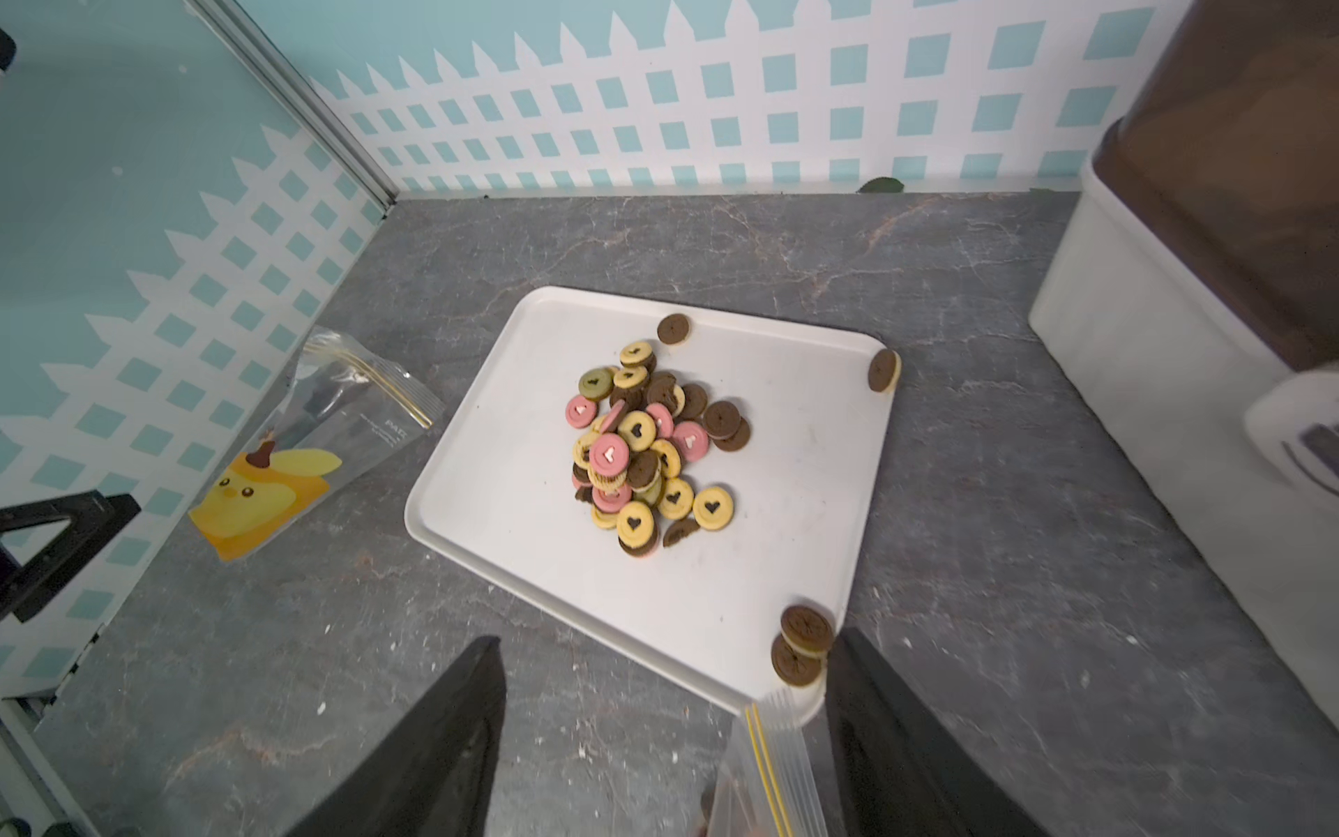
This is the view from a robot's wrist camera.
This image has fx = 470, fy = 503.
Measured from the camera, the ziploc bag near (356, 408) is 53.4 centimeters away.
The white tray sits 33.4 centimeters from the camera.
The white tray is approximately 28.0 centimeters in width.
